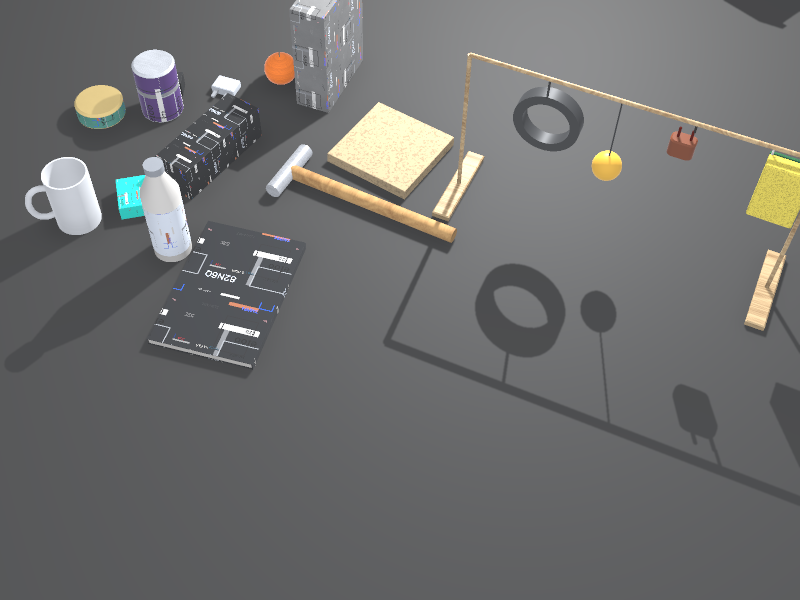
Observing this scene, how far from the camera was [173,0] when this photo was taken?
6.866 feet

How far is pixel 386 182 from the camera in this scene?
177.1cm

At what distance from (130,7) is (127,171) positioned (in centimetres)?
45.4

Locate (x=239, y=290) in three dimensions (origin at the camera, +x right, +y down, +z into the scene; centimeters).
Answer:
(-25.0, -1.5, 163.5)

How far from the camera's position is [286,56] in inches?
75.32

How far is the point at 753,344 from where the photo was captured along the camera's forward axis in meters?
1.604

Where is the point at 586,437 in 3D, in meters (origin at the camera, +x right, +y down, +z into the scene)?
(0.267, 0.197, 1.501)

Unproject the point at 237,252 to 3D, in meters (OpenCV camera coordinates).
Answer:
(-0.261, -0.076, 1.682)

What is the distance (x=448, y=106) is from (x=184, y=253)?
567 mm

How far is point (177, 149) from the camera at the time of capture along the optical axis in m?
1.747

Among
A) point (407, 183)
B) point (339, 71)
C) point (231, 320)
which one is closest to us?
point (231, 320)

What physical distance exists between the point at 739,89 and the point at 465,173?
57.3 cm

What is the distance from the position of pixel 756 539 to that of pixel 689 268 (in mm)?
469

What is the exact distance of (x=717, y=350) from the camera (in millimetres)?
1596

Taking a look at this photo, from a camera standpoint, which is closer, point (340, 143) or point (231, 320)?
point (231, 320)

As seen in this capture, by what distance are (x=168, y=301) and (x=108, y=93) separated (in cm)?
47.8

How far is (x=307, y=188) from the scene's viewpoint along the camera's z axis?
5.865ft

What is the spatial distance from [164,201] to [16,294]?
0.290m

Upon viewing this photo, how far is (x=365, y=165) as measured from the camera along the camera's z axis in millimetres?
1794

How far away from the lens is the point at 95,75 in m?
1.954

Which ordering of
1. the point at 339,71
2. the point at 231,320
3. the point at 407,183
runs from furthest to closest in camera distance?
the point at 339,71 > the point at 407,183 > the point at 231,320

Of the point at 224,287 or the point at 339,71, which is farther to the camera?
the point at 339,71

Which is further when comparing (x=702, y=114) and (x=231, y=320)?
(x=702, y=114)
